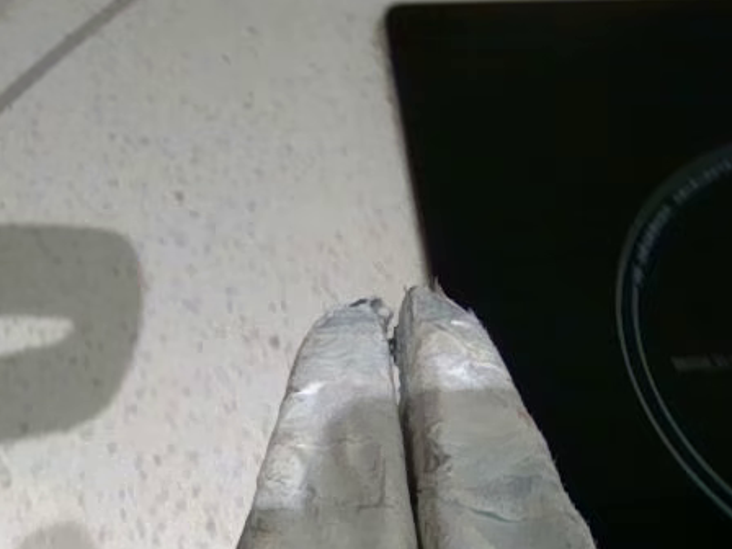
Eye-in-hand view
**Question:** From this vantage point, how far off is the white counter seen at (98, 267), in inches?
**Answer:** 14.9in

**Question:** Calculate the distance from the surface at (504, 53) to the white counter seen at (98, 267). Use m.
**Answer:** 0.190m

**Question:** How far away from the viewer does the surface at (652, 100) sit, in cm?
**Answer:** 44.6cm

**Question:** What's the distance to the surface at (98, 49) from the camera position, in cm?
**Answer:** 43.9cm

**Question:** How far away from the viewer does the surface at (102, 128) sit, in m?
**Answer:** 0.416m

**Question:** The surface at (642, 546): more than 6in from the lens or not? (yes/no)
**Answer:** yes

